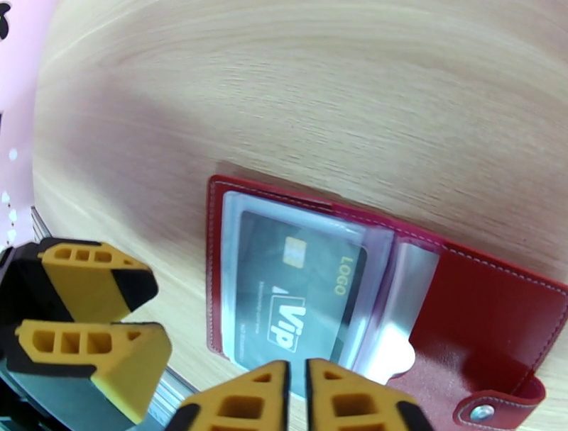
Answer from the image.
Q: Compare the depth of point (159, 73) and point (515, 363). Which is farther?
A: Point (159, 73)
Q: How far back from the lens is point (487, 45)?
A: About 69 mm
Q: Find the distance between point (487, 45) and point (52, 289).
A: About 211 mm
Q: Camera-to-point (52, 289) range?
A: About 106 mm
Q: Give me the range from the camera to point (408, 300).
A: About 100 mm
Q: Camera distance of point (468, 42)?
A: About 72 mm
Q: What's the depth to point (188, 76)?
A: About 132 mm
